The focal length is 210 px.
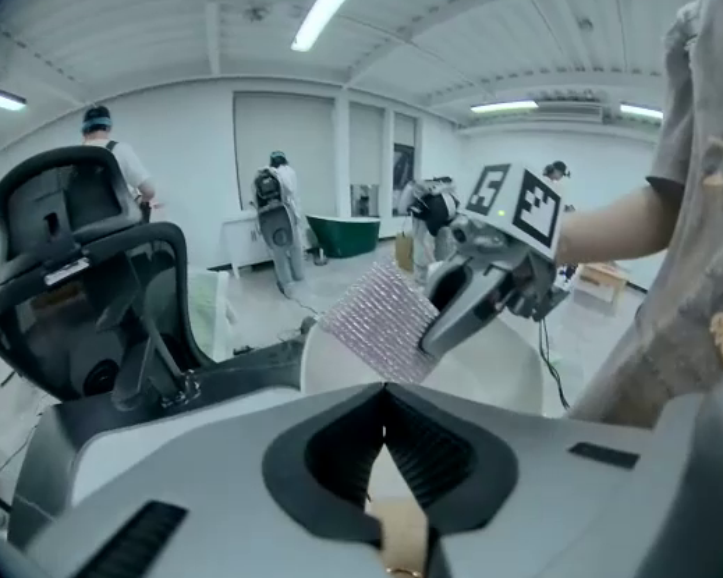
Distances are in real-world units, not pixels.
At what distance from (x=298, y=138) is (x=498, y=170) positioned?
11.890ft

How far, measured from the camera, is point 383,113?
3.193 meters

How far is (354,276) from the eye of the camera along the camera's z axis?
2.694m

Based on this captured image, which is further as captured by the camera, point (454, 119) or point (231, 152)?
point (454, 119)

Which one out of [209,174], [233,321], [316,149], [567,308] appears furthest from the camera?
[316,149]

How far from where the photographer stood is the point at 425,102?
3.163 m

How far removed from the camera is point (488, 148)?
368.4cm

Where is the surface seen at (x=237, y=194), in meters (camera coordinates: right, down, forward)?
(-1.824, -1.348, 2.689)

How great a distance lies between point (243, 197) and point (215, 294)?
2.715 metres

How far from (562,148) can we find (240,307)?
5626 mm

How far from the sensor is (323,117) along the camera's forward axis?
2.802m

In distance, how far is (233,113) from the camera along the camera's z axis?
2.166m

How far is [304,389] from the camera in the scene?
204 millimetres

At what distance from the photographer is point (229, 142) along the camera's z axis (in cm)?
232.8

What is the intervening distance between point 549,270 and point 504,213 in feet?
0.231

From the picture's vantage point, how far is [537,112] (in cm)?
229.4

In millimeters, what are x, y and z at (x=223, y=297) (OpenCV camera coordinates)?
(-555, 37, 778)

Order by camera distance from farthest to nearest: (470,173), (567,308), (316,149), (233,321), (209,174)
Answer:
(470,173), (316,149), (209,174), (567,308), (233,321)

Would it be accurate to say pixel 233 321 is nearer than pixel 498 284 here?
No

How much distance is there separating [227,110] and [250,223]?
1685 millimetres

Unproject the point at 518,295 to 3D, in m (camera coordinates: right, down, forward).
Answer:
(0.159, 0.008, 0.179)

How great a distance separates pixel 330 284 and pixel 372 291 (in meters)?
2.321

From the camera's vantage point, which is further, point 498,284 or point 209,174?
point 209,174
